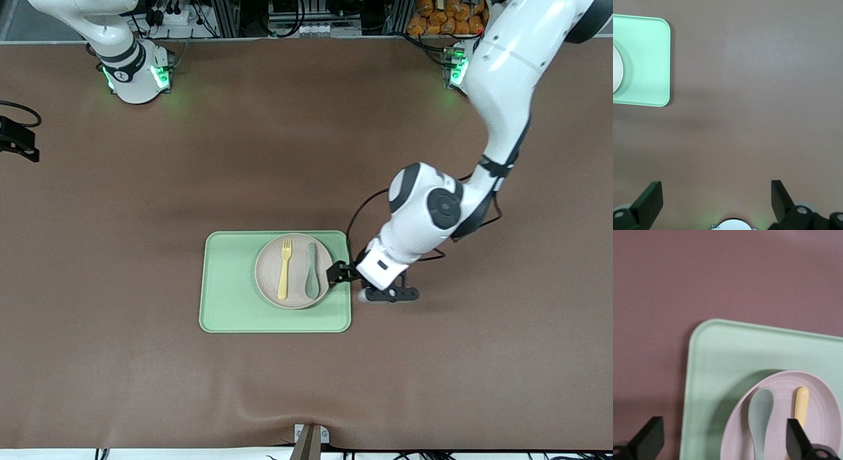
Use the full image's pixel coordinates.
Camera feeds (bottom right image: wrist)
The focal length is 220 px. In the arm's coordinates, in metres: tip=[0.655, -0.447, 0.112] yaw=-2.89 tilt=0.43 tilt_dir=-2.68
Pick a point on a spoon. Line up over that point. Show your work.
Spoon: pixel (760, 416)
Where the gripper would land: (694, 401)
Gap right in the picture ≈ 0.081 m
Gap up in the picture ≈ -0.026 m
Picture right, in the arm's axes = (cos(yaw), sin(yaw)) = (cos(-2.89), sin(-2.89)) = (-0.969, -0.249)
Picture up, in the arm's axes = (-sin(yaw), cos(yaw)) = (0.249, -0.969)
Move = gap right × picture right + gap up × picture up = 0.081 × (-0.969, -0.249) + (-0.026) × (0.249, -0.969) = (-0.085, 0.005) m
New position = tip + move = (0.655, -0.447) + (-0.085, 0.005) = (0.570, -0.442) m
Distance to move = √((-0.085)² + 0.005²) = 0.085 m
Lined up already (within 0.02 m)? 0.085 ≥ 0.02, so no
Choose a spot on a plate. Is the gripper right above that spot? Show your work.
Plate: pixel (826, 416)
Where the gripper would land: (694, 401)
Gap right in the picture ≈ 0.196 m
Gap up in the picture ≈ -0.043 m
Picture right, in the arm's axes = (cos(yaw), sin(yaw)) = (cos(-2.89), sin(-2.89)) = (-0.969, -0.249)
Picture up, in the arm's axes = (-sin(yaw), cos(yaw)) = (0.249, -0.969)
Move = gap right × picture right + gap up × picture up = 0.196 × (-0.969, -0.249) + (-0.043) × (0.249, -0.969) = (-0.201, -0.007) m
New position = tip + move = (0.655, -0.447) + (-0.201, -0.007) = (0.454, -0.454) m
Distance to move = √((-0.201)² + (-0.007)²) = 0.201 m
Lined up (within 0.02 m)? 0.201 ≥ 0.02, so no
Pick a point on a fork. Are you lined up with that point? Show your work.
Fork: pixel (802, 403)
Where the gripper would land: (694, 401)
Gap right in the picture ≈ 0.150 m
Gap up in the picture ≈ -0.017 m
Picture right, in the arm's axes = (cos(yaw), sin(yaw)) = (cos(-2.89), sin(-2.89)) = (-0.969, -0.249)
Picture up, in the arm's axes = (-sin(yaw), cos(yaw)) = (0.249, -0.969)
Move = gap right × picture right + gap up × picture up = 0.150 × (-0.969, -0.249) + (-0.017) × (0.249, -0.969) = (-0.150, -0.021) m
New position = tip + move = (0.655, -0.447) + (-0.150, -0.021) = (0.505, -0.468) m
Distance to move = √((-0.150)² + (-0.021)²) = 0.151 m
Lined up (within 0.02 m)? 0.151 ≥ 0.02, so no
